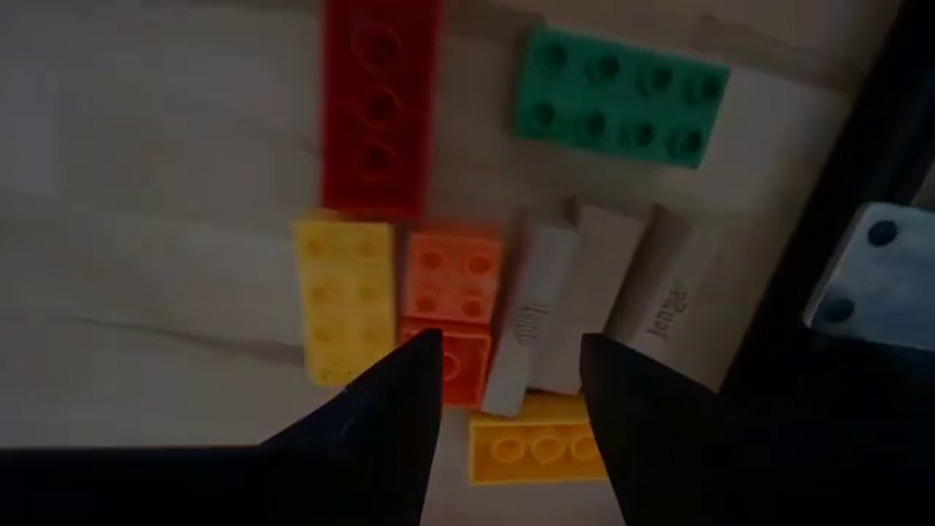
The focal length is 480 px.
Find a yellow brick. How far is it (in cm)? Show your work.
Pixel: (344, 294)
Endpoints: (301, 299), (394, 295)
Span in the image = √((394 − 301)² + (299 − 295)²) = 93 px
Real span ≈ 3.2 cm
Depth = focal length × real span / span in the image = 480 × 3.2 / 93 = 16.5 cm
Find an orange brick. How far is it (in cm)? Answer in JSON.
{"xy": [455, 278], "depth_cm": 16.1}
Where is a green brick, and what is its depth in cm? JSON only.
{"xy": [621, 94], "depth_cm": 14.5}
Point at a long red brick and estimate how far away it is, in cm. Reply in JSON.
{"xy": [382, 103], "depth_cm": 14.2}
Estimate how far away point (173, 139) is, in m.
0.161
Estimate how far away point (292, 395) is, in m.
0.201
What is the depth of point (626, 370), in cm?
8.3
